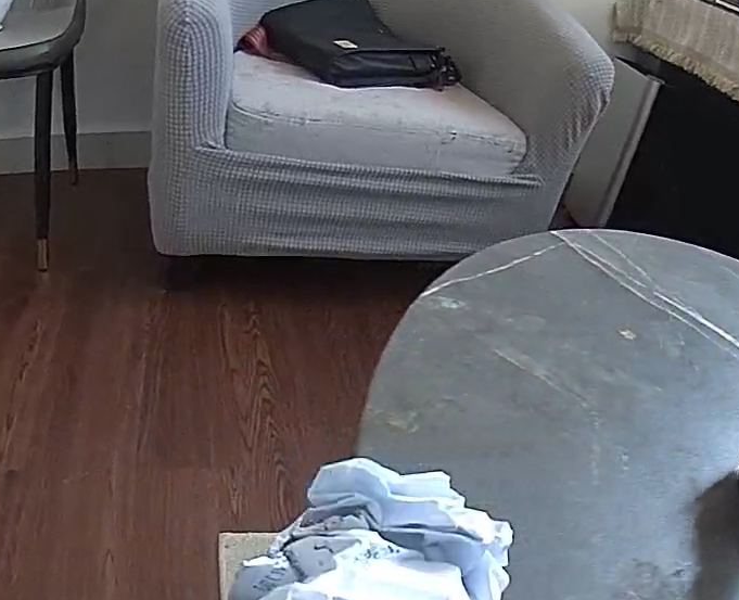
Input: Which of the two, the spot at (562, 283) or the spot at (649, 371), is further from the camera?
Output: The spot at (562, 283).
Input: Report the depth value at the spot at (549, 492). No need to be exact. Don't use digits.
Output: Eight inches.
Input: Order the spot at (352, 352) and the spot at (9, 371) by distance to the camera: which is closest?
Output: The spot at (9, 371).
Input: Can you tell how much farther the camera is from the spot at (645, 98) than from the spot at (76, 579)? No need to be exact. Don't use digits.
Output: Thirty inches.
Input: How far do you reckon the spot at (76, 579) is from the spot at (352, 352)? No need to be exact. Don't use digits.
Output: Twenty-three inches.
